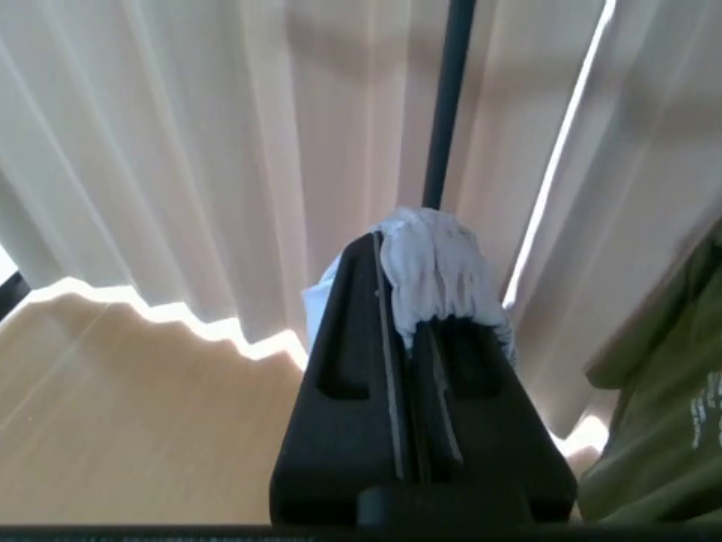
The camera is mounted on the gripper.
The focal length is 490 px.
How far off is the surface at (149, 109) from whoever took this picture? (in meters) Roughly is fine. Looks like 0.77 meters.
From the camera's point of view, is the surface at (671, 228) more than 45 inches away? No
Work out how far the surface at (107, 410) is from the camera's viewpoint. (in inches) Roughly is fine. 50 inches or so.
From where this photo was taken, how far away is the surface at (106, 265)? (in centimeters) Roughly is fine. Estimated at 125 centimeters.
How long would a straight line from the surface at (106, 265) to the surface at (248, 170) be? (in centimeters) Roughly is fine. Best guess: 68 centimeters.
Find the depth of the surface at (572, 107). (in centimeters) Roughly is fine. Maybe 55 centimeters.
